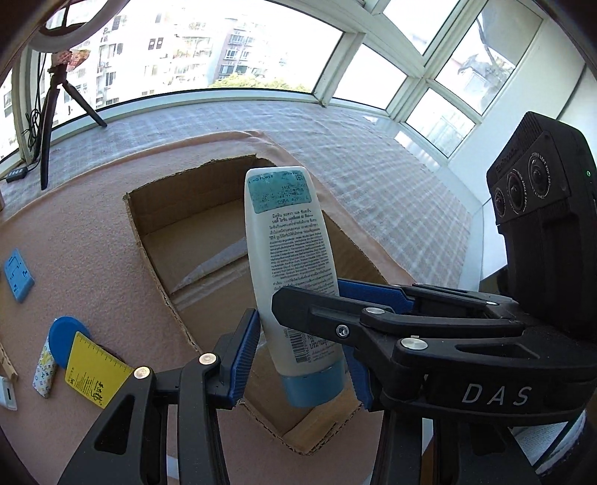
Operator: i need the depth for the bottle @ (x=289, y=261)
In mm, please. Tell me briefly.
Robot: I'd estimate 108mm.
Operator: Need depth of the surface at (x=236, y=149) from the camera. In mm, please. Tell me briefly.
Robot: Estimated at 357mm.
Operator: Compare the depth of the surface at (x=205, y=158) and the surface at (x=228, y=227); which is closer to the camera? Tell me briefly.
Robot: The surface at (x=228, y=227), by the look of it.
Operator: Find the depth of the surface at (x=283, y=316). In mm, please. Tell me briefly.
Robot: 98mm or so.
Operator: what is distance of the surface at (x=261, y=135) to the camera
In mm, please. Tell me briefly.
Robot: Its depth is about 402mm.
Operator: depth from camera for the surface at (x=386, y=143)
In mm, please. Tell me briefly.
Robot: Maybe 726mm.
